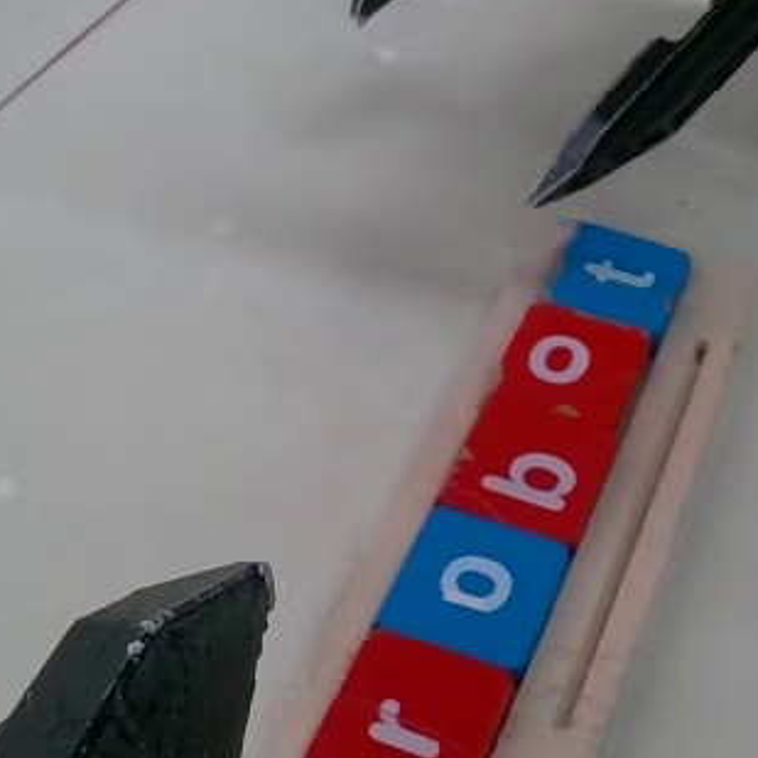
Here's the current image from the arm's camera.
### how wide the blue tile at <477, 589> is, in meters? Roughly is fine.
About 0.03 meters across.

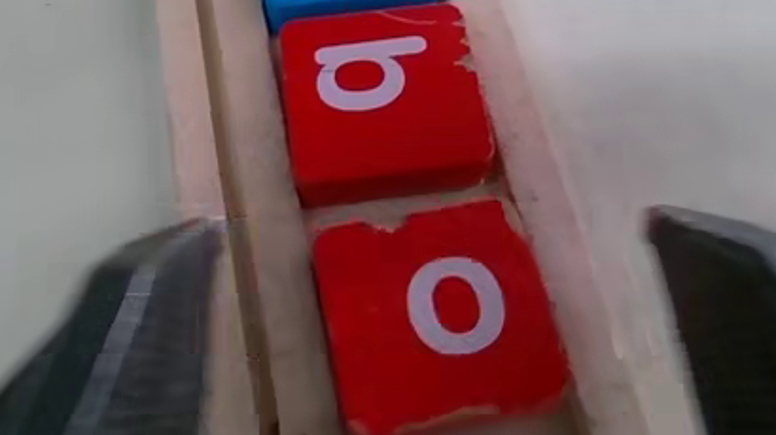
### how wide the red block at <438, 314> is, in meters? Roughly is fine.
About 0.03 meters across.

